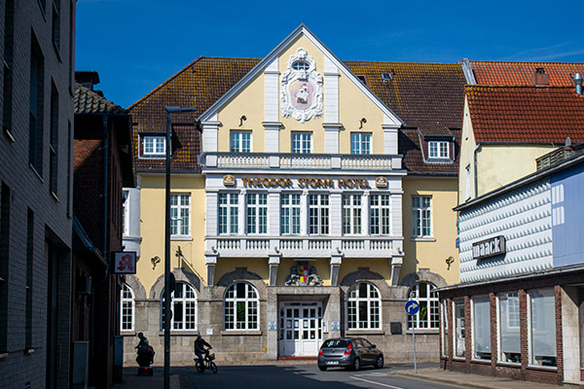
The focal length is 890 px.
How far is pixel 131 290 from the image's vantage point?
141 ft

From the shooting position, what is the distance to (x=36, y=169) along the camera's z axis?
14.3 metres

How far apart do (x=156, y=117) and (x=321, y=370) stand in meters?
16.6

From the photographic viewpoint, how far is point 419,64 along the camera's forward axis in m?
51.4

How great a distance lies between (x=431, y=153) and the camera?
152 ft

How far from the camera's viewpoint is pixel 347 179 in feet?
143

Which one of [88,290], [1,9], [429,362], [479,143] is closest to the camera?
[1,9]

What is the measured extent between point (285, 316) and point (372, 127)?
10.4 m

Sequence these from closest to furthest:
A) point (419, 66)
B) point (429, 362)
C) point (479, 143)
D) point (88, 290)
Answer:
1. point (88, 290)
2. point (479, 143)
3. point (429, 362)
4. point (419, 66)

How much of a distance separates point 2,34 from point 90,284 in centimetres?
1113

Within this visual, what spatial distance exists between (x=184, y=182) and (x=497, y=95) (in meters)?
16.3

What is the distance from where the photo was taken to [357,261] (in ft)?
145

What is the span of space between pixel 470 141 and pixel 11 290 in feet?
87.4

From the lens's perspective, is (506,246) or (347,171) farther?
(347,171)

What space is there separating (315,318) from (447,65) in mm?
17254

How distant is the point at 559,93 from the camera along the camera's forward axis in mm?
35406

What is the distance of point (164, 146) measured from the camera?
148 feet

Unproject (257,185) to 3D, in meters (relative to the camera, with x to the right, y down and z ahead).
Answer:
(-1.67, -0.45, 43.06)

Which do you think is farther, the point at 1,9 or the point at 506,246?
the point at 506,246

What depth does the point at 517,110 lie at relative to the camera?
3494cm

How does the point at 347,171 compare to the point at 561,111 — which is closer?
the point at 561,111

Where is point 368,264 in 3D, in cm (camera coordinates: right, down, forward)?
(380, 346, 4444)

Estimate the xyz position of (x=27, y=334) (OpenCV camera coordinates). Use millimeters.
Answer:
(-4064, 2148, 13742)
